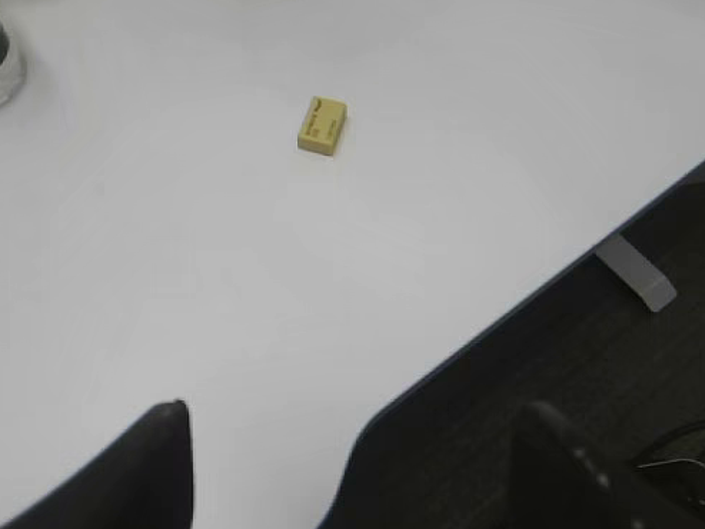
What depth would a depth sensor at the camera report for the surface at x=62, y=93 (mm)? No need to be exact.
417
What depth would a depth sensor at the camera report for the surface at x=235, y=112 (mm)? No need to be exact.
417
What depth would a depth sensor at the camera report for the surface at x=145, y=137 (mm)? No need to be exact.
404
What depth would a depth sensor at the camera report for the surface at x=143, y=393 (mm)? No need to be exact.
331
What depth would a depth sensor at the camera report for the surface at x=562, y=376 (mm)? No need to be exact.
1098
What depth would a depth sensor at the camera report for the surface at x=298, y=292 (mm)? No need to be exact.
361
